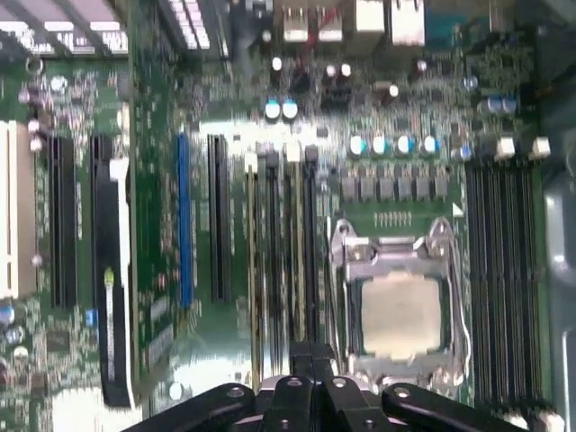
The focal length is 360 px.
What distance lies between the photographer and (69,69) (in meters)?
0.191

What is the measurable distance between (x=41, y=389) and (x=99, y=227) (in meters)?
0.123

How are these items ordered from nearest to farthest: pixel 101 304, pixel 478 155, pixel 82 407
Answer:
pixel 101 304 < pixel 82 407 < pixel 478 155

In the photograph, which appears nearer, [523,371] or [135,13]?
[135,13]

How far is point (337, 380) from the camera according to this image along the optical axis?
120 millimetres

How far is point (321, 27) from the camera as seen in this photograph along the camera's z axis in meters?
0.186

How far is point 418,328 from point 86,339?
0.177 meters

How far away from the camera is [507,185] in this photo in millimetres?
201

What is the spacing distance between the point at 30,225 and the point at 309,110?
0.159m

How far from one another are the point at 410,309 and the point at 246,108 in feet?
0.464

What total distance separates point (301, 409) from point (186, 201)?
0.125 metres

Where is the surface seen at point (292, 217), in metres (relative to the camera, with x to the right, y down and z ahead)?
(0.003, -0.002, 0.194)

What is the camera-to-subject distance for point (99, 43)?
17.7 centimetres

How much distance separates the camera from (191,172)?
193mm

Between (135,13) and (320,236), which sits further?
(320,236)

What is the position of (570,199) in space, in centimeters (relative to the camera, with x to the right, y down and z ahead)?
(15.7, -1.2, 19.5)

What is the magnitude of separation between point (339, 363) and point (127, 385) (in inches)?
4.37

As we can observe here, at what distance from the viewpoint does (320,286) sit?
194 mm

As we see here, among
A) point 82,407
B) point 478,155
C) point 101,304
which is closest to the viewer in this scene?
point 101,304

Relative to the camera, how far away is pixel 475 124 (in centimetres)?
20.4

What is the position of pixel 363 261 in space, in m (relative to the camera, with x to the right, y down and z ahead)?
(0.042, 0.022, 0.194)

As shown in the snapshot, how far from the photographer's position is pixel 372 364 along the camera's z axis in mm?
192

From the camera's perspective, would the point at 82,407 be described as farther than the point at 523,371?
No
